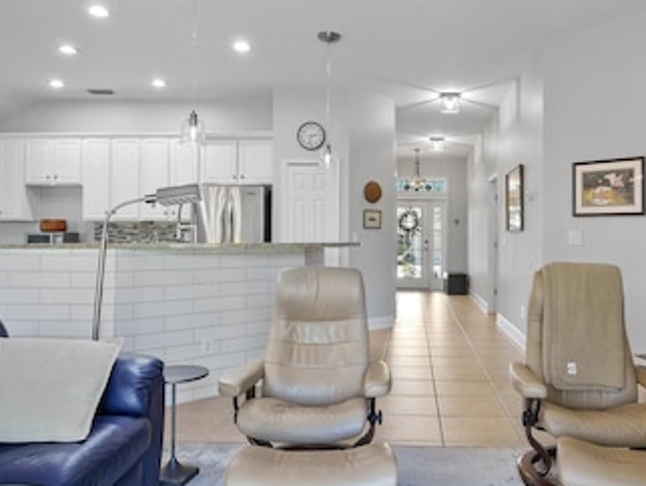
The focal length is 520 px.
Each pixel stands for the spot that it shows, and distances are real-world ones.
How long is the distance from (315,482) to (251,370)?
81cm

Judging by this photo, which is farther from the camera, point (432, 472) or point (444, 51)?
point (444, 51)

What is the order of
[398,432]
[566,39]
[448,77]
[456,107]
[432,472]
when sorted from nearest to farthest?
1. [432,472]
2. [398,432]
3. [566,39]
4. [448,77]
5. [456,107]

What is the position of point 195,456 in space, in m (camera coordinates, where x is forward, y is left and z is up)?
(2.85, 0.63, -1.12)

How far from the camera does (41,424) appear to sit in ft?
6.52

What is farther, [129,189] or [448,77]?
[129,189]

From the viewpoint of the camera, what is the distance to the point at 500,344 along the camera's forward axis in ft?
17.8

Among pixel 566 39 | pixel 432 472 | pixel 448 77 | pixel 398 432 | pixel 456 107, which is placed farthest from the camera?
pixel 456 107

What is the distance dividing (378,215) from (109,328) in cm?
387

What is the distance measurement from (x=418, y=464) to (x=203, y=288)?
2.08 m

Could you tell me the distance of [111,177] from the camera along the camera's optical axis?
674cm

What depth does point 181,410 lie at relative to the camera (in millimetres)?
3636

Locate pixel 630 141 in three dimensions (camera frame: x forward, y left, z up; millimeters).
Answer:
(3700, -2407, 787)

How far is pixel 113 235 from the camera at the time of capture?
7.10 m

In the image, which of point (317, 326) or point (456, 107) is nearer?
point (317, 326)

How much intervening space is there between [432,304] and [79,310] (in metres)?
6.48

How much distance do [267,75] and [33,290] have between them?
3.34 meters

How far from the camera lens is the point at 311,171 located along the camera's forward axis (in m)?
6.21

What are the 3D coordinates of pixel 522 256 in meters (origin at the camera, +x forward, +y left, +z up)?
(5.28, -2.17, -0.14)

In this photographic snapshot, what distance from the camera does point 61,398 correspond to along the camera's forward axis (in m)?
2.07

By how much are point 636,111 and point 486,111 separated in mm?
3486

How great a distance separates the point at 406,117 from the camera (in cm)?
750

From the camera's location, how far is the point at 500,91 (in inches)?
240
